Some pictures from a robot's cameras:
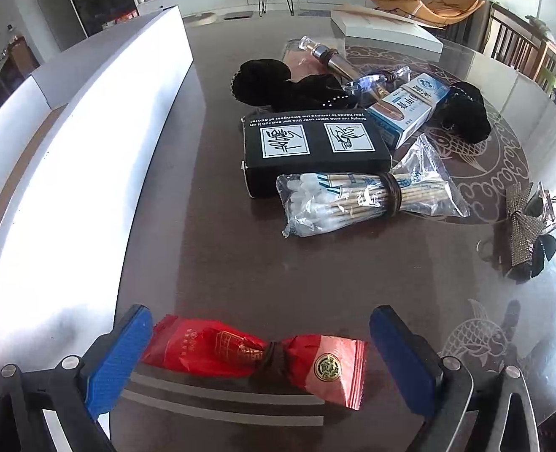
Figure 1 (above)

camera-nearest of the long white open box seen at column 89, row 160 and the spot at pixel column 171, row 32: the long white open box seen at column 89, row 160
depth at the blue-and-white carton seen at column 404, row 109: 21cm
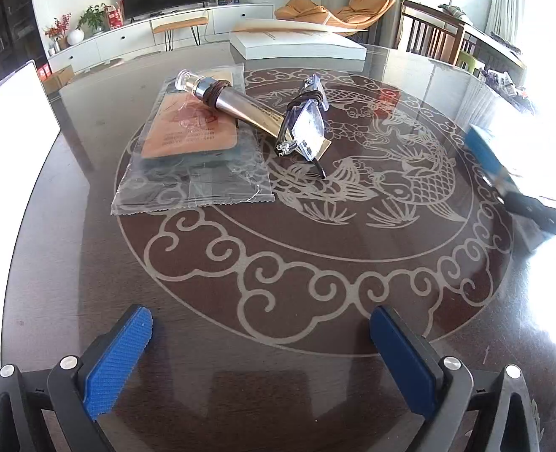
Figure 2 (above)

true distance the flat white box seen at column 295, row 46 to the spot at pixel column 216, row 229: 34cm
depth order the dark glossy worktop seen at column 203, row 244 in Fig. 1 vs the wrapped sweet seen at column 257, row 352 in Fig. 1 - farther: the dark glossy worktop
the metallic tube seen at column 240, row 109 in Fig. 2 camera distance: 18cm
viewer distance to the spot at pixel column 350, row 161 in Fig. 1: 16cm
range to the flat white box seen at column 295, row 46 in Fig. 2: 33cm
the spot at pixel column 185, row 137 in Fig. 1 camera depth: 23cm
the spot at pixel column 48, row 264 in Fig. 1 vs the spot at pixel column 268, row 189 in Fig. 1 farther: the spot at pixel column 268, row 189 in Fig. 1
